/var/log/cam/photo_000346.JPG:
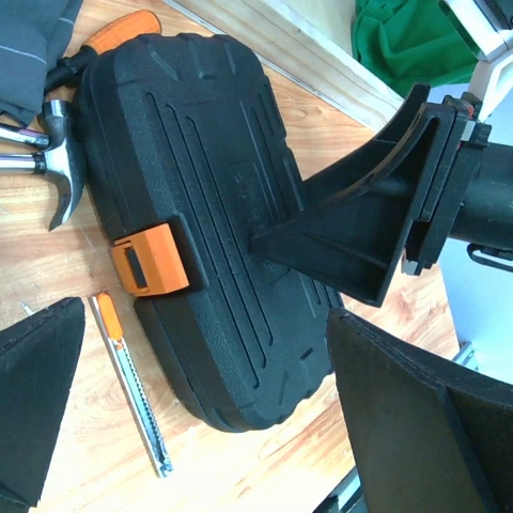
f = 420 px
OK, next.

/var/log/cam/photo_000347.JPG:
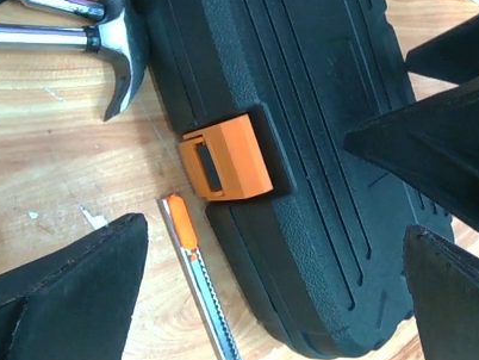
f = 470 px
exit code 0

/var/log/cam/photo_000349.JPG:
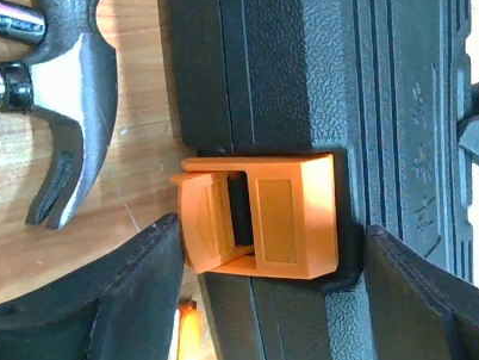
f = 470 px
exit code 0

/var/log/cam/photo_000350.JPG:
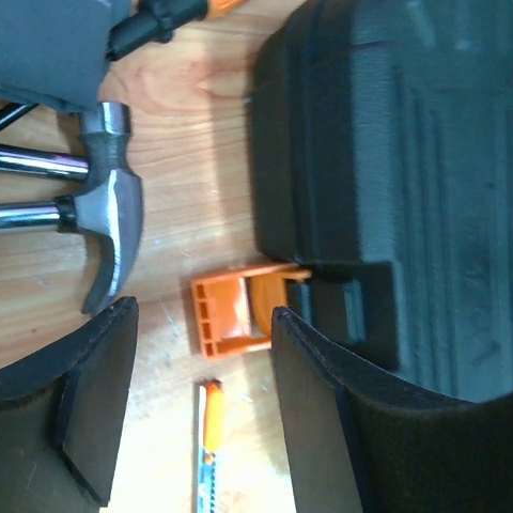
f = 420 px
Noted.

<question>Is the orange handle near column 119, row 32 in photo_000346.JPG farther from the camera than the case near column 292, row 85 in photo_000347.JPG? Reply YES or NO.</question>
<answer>YES</answer>
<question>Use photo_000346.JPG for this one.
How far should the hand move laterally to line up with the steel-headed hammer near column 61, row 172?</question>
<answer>8.3 centimetres left</answer>
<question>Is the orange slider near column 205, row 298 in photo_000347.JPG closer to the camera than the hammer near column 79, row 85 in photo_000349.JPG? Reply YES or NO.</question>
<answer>NO</answer>
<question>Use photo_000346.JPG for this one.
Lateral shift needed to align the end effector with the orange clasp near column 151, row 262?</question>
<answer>2.9 centimetres left</answer>
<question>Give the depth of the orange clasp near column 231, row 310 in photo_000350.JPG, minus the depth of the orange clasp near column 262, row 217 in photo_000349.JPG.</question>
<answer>4.5 centimetres</answer>
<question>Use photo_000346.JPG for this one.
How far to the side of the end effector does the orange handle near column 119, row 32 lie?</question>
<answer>5.9 centimetres left</answer>
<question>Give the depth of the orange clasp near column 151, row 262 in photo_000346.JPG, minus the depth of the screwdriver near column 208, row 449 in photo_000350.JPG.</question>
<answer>3.7 centimetres</answer>
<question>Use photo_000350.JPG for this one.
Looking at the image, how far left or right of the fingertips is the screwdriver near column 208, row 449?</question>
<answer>0.3 centimetres right</answer>
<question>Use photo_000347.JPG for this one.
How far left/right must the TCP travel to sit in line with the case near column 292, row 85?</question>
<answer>0.7 centimetres right</answer>
